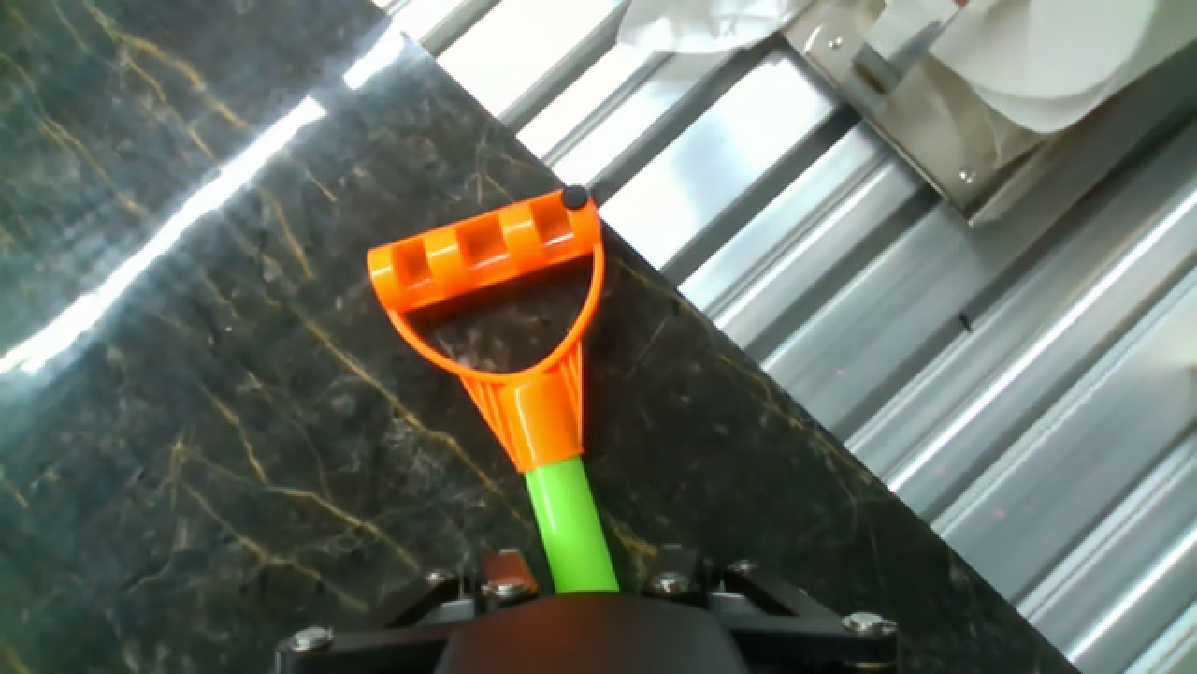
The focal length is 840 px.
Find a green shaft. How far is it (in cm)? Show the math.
Pixel: (558, 487)
Endpoints: (543, 538), (599, 523)
Apparent span = √((599 − 543)² + (538 − 523)²) = 58 px
True span ≈ 1.8 cm
Depth = focal length × true span / apparent span = 840 × 1.8 / 58 = 26.1 cm
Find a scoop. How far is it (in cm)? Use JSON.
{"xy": [543, 233], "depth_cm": 28.4}
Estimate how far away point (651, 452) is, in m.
0.29
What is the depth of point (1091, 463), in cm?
28.8
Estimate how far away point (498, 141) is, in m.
0.30
